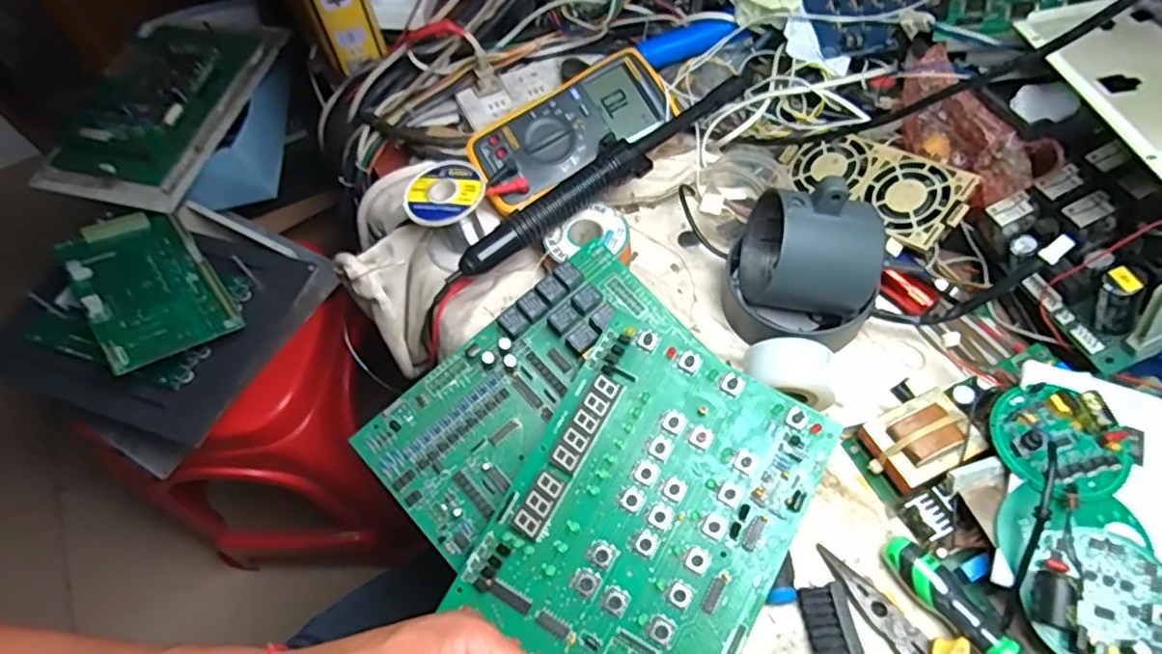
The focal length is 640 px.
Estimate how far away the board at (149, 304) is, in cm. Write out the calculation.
Edge pixels: (121, 215), (178, 353)
True size: about 15.7 cm
Size in the image = sqrt((178 - 121)^2 + (353 - 215)^2) = 149 px
Depth = focal length * true size / size in the image = 640 * 15.7 / 149 = 67.4 cm
